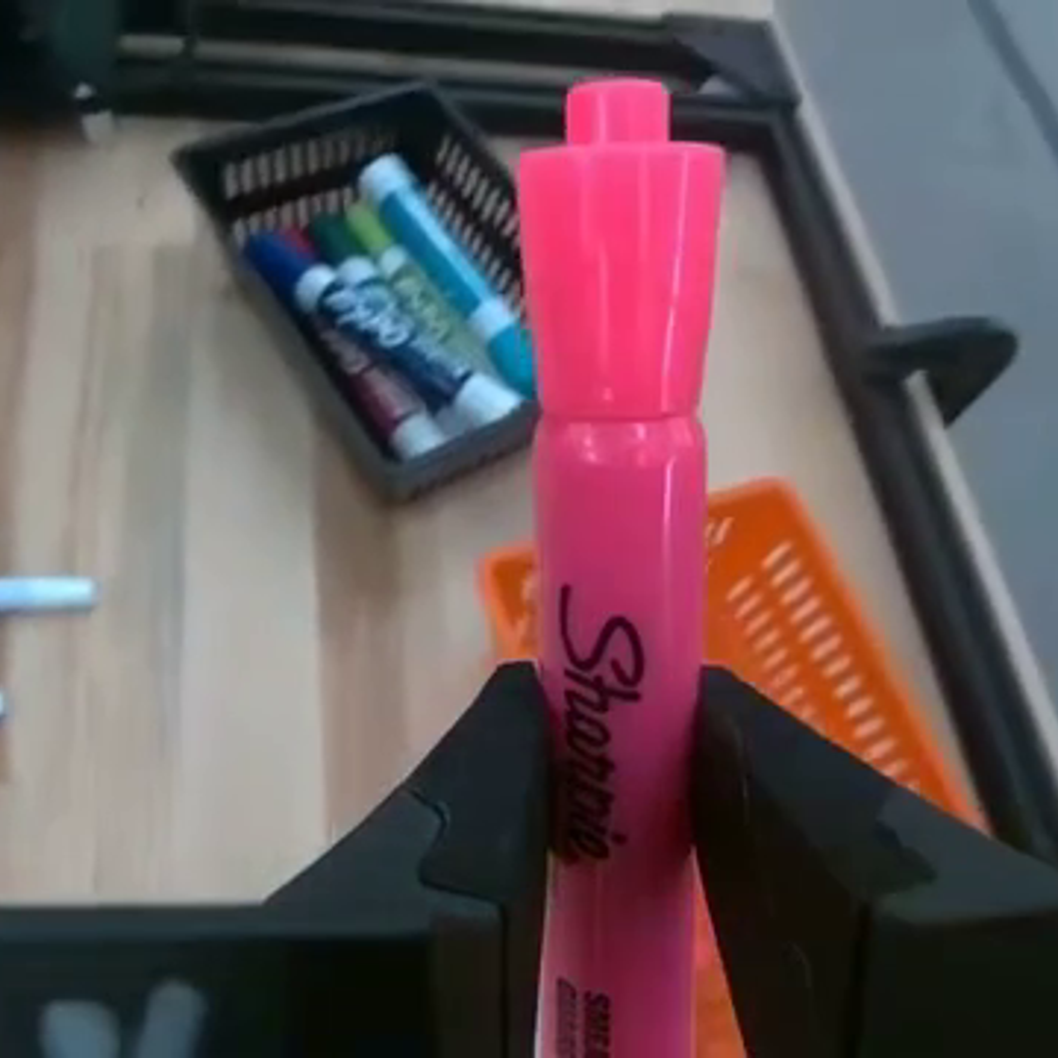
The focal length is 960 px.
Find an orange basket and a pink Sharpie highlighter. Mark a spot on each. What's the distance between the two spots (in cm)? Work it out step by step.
Orange basket: at (792, 636), depth: about 31.8 cm
Pink Sharpie highlighter: at (621, 192), depth: about 8.3 cm
Difference across the image: about 10.3 cm
Depth difference = 31.8 - 8.3 = 23.5 cm
Total distance = sqrt(difference across the image^2 + depth difference^2) = sqrt(10.3^2 + 23.5^2) = 25.7 cm
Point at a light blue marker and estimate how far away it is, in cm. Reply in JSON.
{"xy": [386, 180], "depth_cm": 37.7}
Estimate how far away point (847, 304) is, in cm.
42.1
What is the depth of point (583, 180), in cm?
8.3
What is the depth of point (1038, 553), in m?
1.52
